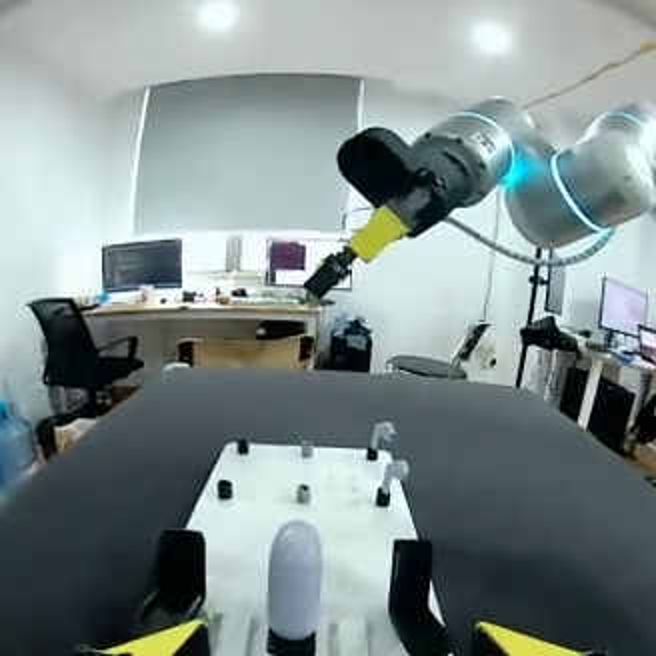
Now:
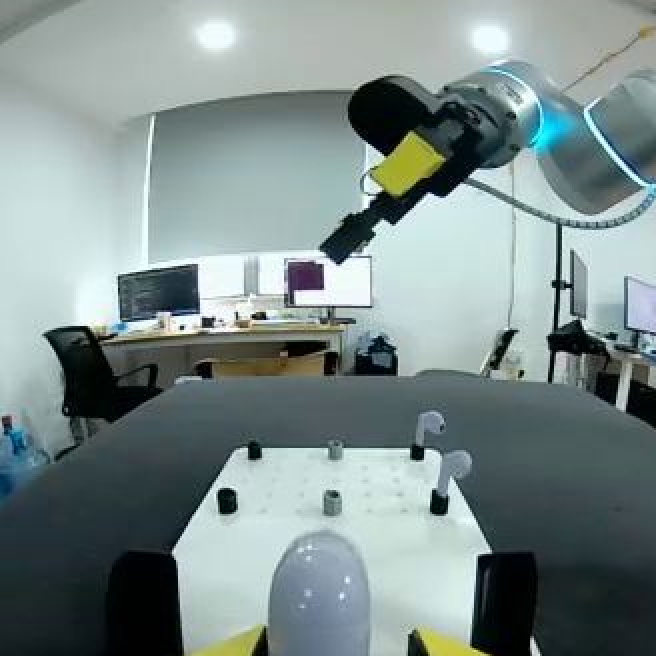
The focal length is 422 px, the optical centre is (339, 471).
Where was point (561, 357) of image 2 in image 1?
[532, 350]
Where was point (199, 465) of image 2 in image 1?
[195, 457]
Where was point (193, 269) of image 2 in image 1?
[177, 243]
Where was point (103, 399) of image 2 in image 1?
[82, 369]
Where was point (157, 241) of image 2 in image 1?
[143, 213]
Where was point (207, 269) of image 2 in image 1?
[190, 243]
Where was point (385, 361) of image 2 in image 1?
[359, 343]
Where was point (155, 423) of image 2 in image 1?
[153, 418]
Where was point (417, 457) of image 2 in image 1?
[371, 457]
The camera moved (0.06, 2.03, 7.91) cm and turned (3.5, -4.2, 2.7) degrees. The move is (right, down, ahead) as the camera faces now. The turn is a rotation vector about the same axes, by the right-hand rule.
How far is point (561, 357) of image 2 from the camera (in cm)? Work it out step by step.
In image 1: (532, 350)
Lens distortion: too large to triangulate
Depth by eye ≈ 255.5 cm
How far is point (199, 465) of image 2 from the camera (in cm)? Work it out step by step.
In image 1: (195, 457)
Lens distortion: too large to triangulate
Depth by eye ≈ 32.2 cm
